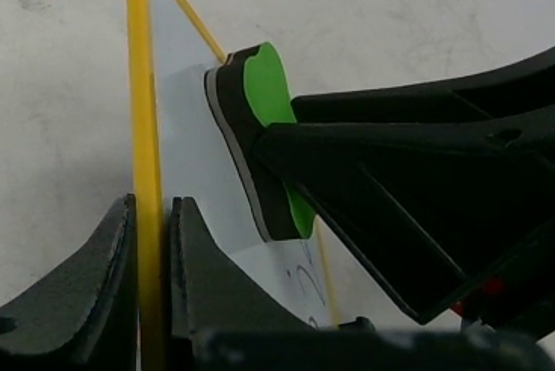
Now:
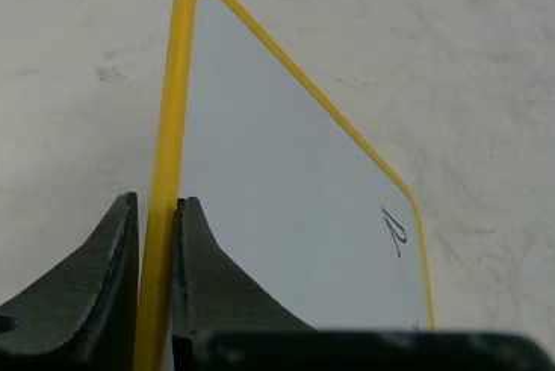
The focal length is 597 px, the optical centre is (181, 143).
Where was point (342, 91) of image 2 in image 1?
[260, 37]
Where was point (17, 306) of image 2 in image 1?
on the gripper
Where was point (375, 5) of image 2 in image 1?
out of view
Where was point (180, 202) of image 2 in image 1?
on the gripper
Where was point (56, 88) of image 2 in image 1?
out of view
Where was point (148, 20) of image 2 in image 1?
out of view
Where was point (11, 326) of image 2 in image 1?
on the gripper
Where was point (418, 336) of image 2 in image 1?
on the gripper
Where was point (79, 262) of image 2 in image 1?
on the gripper
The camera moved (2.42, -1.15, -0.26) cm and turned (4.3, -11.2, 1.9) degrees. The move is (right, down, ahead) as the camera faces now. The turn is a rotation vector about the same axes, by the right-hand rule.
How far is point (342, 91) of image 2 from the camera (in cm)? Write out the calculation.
Match in image 1: (260, 37)
Lens distortion: small
Without the rotation = (260, 37) rotated by (-4.3, 11.2, -1.9) degrees = (379, 74)
Parallax in x = 379 - 342 = 37 px
Pixels from centre = 379 - 181 = 198 px
Depth = (focal length × move right - pixels from centre × move ahead) / parallax = (597 × 2.42 - 198 × (-0.26)) / 37 = (1444.74 - (-51.48)) / 37 = 1496.22 / 37 = 40.4 cm
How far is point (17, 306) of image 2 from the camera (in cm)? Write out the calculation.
Match in image 1: it moves with the camera, so can't triangulate
Depth by eye ≈ 8.2 cm
